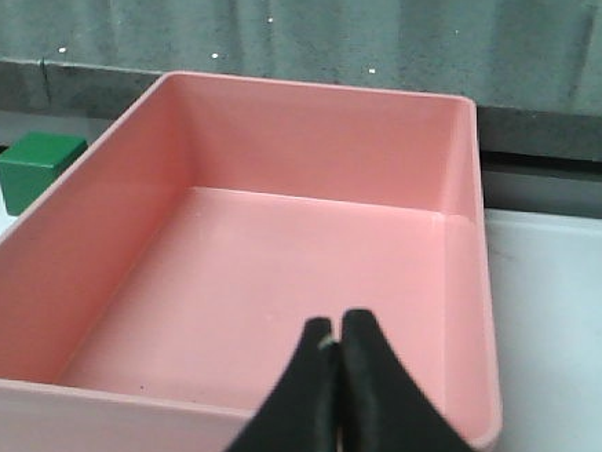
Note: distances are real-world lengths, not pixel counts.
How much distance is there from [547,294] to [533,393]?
92mm

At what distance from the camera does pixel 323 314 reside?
44.1 centimetres

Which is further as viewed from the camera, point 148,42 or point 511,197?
point 148,42

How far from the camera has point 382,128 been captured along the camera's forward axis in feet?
1.654

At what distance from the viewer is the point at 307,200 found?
1.796 feet

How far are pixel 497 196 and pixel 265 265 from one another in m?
0.204

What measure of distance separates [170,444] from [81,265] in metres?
0.173

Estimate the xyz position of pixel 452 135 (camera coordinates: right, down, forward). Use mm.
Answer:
(113, -67, 495)

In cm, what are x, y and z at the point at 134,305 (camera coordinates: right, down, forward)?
(-10.6, 5.0, 44.3)

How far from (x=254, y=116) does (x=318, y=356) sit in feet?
1.433

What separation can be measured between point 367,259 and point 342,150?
9.3cm

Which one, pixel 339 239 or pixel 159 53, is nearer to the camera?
pixel 339 239

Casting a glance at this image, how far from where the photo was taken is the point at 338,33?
0.646m

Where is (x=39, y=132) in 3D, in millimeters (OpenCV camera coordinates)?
(-211, -76, 560)

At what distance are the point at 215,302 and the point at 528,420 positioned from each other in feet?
0.662

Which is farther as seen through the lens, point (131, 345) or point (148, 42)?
point (148, 42)

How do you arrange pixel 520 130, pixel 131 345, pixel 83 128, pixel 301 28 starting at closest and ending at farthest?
pixel 131 345, pixel 520 130, pixel 83 128, pixel 301 28

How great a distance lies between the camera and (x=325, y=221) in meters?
0.522

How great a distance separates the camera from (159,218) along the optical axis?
0.512m

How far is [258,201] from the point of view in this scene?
0.548 m

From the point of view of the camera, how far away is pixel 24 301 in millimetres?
360

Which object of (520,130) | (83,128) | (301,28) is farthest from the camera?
(301,28)

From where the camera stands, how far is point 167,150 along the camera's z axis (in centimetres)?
51.8
